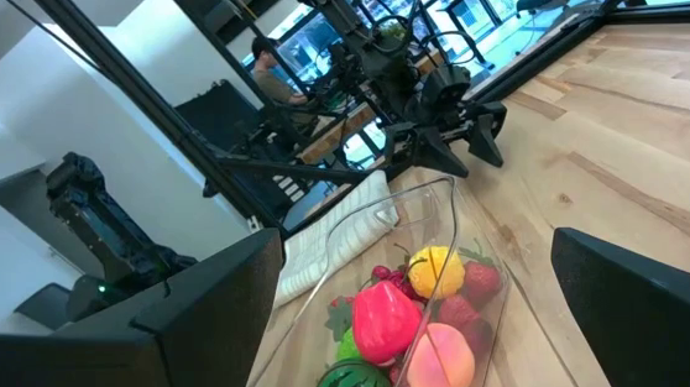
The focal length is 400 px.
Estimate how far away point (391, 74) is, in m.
0.55
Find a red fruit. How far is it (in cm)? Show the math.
Position in the image: (456, 312)
Endpoints: (446, 298), (463, 325)
Apparent size = sqrt((463 - 446)**2 + (325 - 298)**2) = 32 px
Physical size ~ 2.5 cm
Depth = focal length * physical size / apparent size = 400 * 2.5 / 32 = 31.2 cm
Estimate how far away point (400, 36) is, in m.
0.57
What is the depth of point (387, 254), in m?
0.55
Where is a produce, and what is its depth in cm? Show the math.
Position in the image: (355, 381)
Endpoints: (320, 379), (387, 379)
Apparent size = 387 - 320 = 67 px
Physical size ~ 5.1 cm
Depth = focal length * physical size / apparent size = 400 * 5.1 / 67 = 30.4 cm
